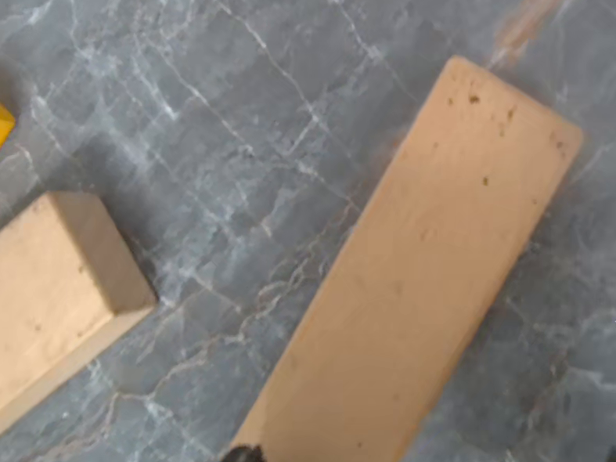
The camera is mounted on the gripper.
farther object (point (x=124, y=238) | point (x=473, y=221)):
point (x=124, y=238)
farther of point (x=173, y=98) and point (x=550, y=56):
point (x=173, y=98)
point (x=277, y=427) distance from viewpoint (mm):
108
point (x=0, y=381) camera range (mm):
133
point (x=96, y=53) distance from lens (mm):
142
